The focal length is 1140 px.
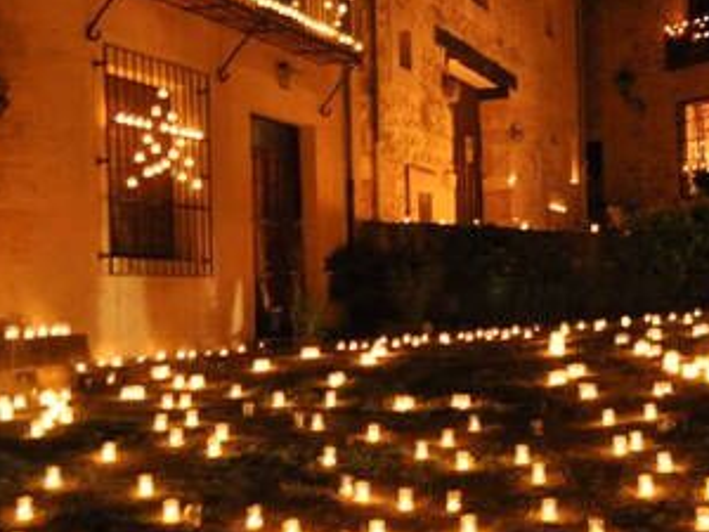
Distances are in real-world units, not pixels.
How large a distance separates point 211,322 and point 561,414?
6.05 meters

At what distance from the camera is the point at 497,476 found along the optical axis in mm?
5690

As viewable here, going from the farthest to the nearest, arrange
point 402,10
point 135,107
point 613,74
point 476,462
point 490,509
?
point 613,74 > point 402,10 > point 135,107 > point 476,462 > point 490,509

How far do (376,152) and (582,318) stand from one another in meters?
3.66

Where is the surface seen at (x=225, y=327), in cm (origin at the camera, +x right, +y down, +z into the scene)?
(-138, 67, 1277)

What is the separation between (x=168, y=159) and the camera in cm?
1190

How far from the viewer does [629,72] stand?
26376 mm

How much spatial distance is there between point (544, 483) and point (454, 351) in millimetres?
5403

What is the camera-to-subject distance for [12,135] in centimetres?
1006

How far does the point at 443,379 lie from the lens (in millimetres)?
9003

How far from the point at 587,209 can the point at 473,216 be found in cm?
671

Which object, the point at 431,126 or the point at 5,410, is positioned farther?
the point at 431,126

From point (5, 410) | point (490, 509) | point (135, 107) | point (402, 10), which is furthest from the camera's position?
point (402, 10)

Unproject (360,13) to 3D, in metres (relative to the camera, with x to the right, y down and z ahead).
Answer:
(0.09, -3.39, 15.39)

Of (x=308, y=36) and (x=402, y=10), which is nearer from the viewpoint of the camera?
(x=308, y=36)

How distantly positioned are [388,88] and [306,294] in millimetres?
3890

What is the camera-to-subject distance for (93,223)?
10.8m

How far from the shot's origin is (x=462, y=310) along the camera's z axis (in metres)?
13.6

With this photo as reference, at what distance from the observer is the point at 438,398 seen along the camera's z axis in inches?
319

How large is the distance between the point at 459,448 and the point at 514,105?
16099 mm

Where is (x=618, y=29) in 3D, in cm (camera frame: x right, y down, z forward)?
(633, -571, 2691)

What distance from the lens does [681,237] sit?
15150mm

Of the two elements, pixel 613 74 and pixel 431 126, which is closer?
pixel 431 126
